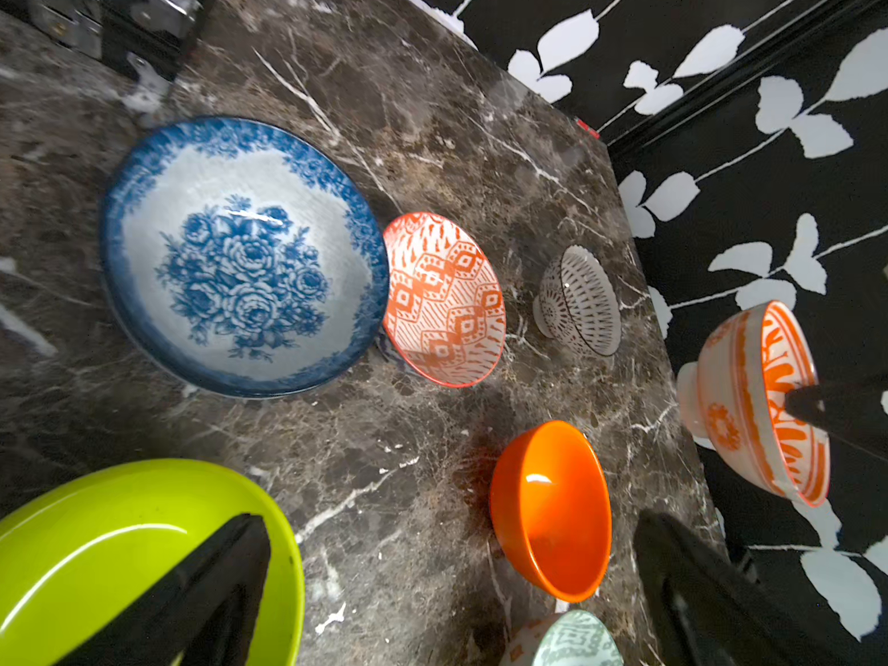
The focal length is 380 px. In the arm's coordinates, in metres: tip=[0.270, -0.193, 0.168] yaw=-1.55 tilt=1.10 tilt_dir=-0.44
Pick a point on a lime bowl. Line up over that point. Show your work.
Lime bowl: pixel (61, 561)
Going straight down, the gripper lands at: (293, 524)
Error right in the picture ≈ -0.071 m
Error up in the picture ≈ -0.012 m
Picture right, in the arm's axes = (cos(yaw), sin(yaw)) = (cos(-1.55), sin(-1.55)) = (0.021, -1.000)
Picture up, in the arm's axes = (-sin(yaw), cos(yaw)) = (1.000, 0.021)
Move = error right * picture right + error up * picture up = -0.071 * (0.021, -1.000) + (-0.012) * (1.000, 0.021) = (-0.013, 0.071) m
Goal = tip + move = (0.270, -0.193) + (-0.013, 0.071) = (0.257, -0.122) m
Length of the move = sqrt((-0.013)^2 + 0.071^2) = 0.072 m
Lined up to begin with (within 0.02 m)? 0.072 >= 0.02, so no
